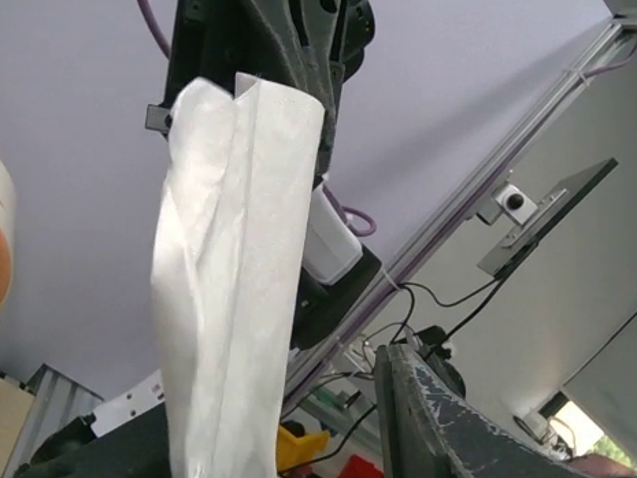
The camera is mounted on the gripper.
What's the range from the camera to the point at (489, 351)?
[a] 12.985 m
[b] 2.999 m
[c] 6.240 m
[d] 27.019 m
b
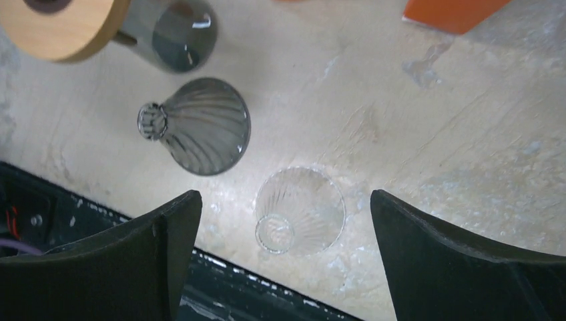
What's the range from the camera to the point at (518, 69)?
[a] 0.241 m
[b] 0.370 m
a
